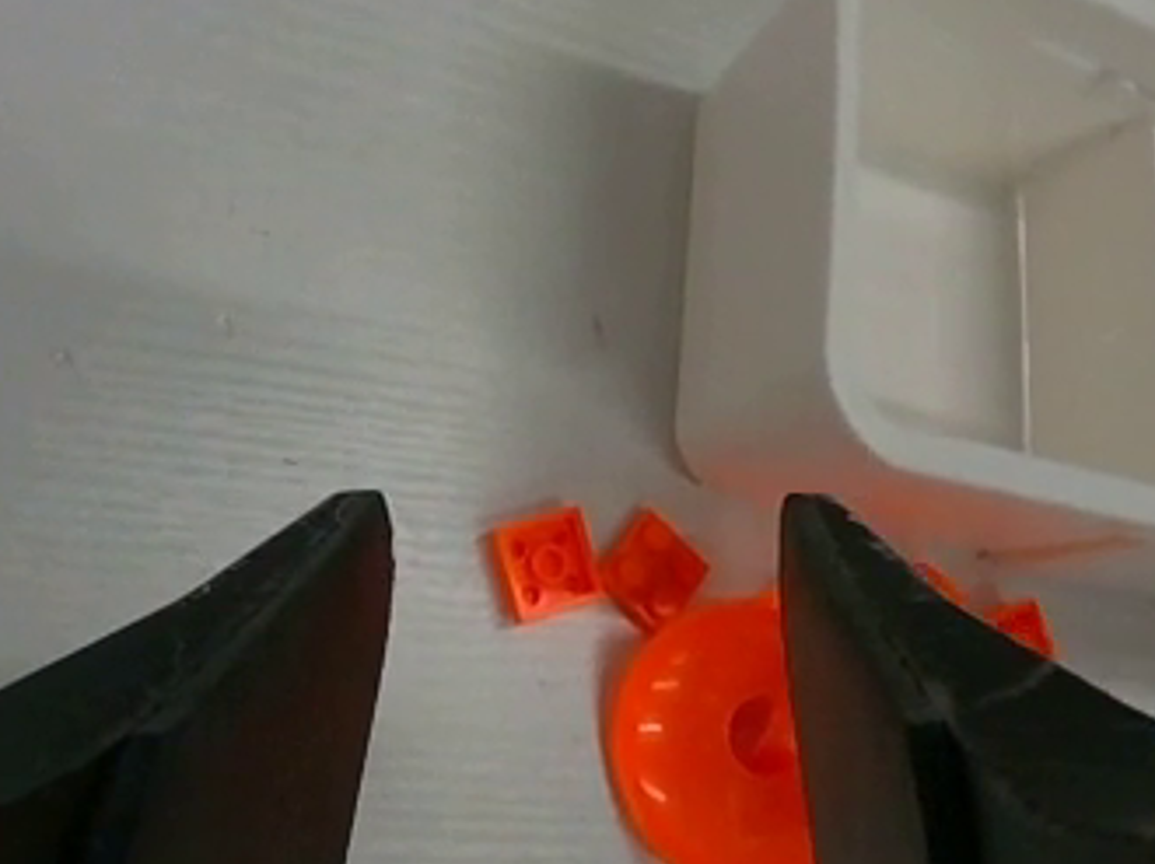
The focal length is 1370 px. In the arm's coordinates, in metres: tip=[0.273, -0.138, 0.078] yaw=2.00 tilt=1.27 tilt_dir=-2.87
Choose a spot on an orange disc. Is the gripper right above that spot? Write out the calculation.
Orange disc: at (736, 746)
Spot straight below the gripper: (386, 624)
Offset right in the image ~ 0.058 m
Offset up in the image ~ -0.017 m
Image right, in the arm's axes = (cos(yaw), sin(yaw)) = (cos(2.00), sin(2.00)) = (-0.416, 0.909)
Image up, in the arm's axes = (-sin(yaw), cos(yaw)) = (-0.909, -0.416)
Move = offset right * image right + offset up * image up = 0.058 * (-0.416, 0.909) + (-0.017) * (-0.909, -0.416) = (-0.009, 0.060) m
New position = tip + move = (0.273, -0.138) + (-0.009, 0.060) = (0.264, -0.078) m
Distance to move = sqrt((-0.009)**2 + 0.060**2) = 0.061 m
Lined up (within 0.02 m)? 0.061 >= 0.02, so no
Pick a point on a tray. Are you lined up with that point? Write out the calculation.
Tray: at (757, 267)
Spot straight below the gripper: (386, 624)
Offset right in the image ~ 0.046 m
Offset up in the image ~ 0.055 m
Image right, in the arm's axes = (cos(yaw), sin(yaw)) = (cos(2.00), sin(2.00)) = (-0.416, 0.909)
Image up, in the arm's axes = (-sin(yaw), cos(yaw)) = (-0.909, -0.416)
Move = offset right * image right + offset up * image up = 0.046 * (-0.416, 0.909) + 0.055 * (-0.909, -0.416) = (-0.069, 0.019) m
New position = tip + move = (0.273, -0.138) + (-0.069, 0.019) = (0.204, -0.119) m
Distance to move = sqrt((-0.069)**2 + 0.019**2) = 0.072 m
Lined up (within 0.02 m)? 0.072 >= 0.02, so no
